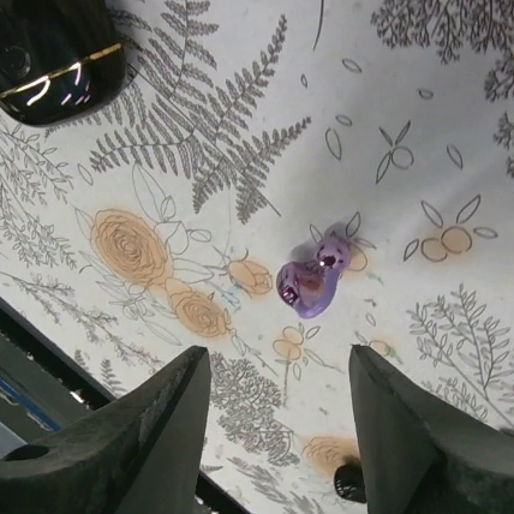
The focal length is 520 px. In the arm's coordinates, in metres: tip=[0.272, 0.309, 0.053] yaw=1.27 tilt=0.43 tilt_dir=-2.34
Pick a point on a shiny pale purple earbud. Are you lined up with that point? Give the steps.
Shiny pale purple earbud: pixel (308, 279)
Going straight down, the gripper lands at: (322, 283)
Gap right in the picture ≈ -0.005 m
Gap up in the picture ≈ -0.001 m
Picture right, in the arm's axes = (cos(yaw), sin(yaw)) = (cos(1.27), sin(1.27)) = (0.296, 0.955)
Picture up, in the arm's axes = (-sin(yaw), cos(yaw)) = (-0.955, 0.296)
Move = gap right × picture right + gap up × picture up = -0.005 × (0.296, 0.955) + (-0.001) × (-0.955, 0.296) = (-0.001, -0.005) m
Goal = tip + move = (0.272, 0.309) + (-0.001, -0.005) = (0.271, 0.304) m
Length of the move = √((-0.001)² + (-0.005)²) = 0.005 m
Lined up (within 0.02 m)? 0.005 < 0.02, so yes
